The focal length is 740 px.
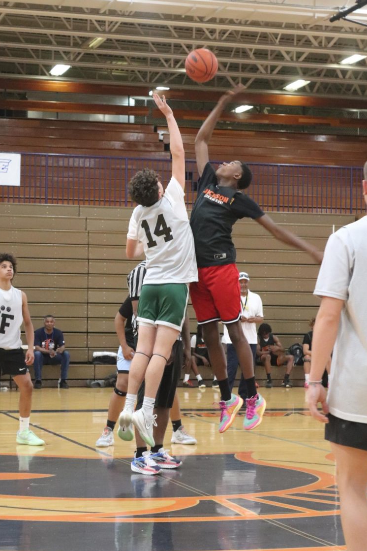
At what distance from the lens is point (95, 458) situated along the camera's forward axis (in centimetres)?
623

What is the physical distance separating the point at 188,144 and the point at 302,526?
15.8 metres

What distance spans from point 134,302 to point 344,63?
1447 centimetres

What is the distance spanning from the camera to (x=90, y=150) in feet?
62.1

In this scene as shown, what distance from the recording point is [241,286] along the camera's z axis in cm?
1124

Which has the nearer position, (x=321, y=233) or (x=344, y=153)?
(x=321, y=233)

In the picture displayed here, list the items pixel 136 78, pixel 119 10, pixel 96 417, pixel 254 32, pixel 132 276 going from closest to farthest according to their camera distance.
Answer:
pixel 132 276 → pixel 96 417 → pixel 119 10 → pixel 254 32 → pixel 136 78

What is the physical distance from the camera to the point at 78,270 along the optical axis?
1559 cm

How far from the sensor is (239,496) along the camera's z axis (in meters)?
4.71

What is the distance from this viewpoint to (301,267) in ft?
54.4

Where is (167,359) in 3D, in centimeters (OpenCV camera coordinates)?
(-12, 60, 526)

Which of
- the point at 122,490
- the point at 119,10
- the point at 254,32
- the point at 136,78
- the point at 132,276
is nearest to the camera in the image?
the point at 122,490

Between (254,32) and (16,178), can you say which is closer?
(16,178)

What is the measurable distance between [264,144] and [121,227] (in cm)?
599

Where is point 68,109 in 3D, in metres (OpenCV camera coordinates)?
(-3.08, -4.46, 19.94)

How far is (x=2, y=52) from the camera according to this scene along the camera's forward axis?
1965 centimetres

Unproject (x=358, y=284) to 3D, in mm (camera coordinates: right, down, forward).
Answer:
(618, 31, 2619)

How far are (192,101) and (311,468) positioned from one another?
54.8 ft

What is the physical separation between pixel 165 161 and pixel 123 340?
1146 centimetres

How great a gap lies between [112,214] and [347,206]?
6489 mm

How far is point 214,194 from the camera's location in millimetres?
5453

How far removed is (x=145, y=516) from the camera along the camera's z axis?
162 inches
